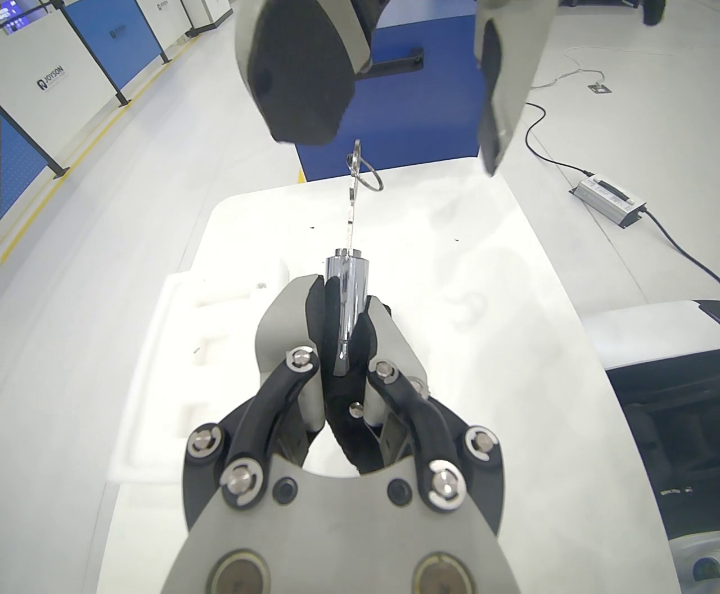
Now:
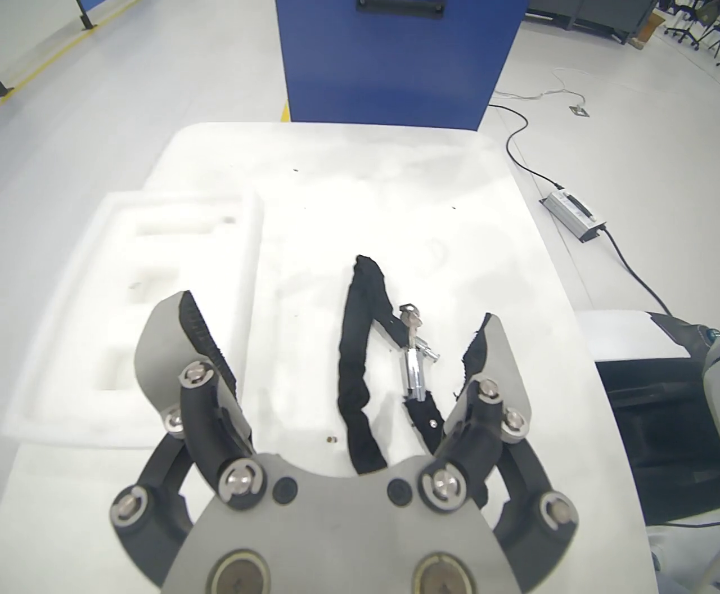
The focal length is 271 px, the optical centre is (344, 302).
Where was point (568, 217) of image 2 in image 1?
[603, 204]
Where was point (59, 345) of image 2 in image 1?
[146, 404]
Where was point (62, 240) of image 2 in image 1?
[130, 297]
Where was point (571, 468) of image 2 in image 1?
[585, 485]
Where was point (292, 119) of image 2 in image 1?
[307, 179]
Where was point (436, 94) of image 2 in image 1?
[431, 130]
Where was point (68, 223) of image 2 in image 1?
[133, 282]
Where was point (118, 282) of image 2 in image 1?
[184, 349]
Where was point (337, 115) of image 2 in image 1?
[344, 165]
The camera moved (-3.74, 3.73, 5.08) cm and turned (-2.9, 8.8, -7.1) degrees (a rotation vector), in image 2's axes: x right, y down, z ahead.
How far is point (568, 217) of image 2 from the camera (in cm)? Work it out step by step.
In image 1: (603, 204)
Lens distortion: too large to triangulate
Depth by eye ≈ 118.5 cm
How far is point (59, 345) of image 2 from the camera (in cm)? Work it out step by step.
In image 1: (146, 404)
Lens distortion: too large to triangulate
Depth by eye ≈ 24.2 cm
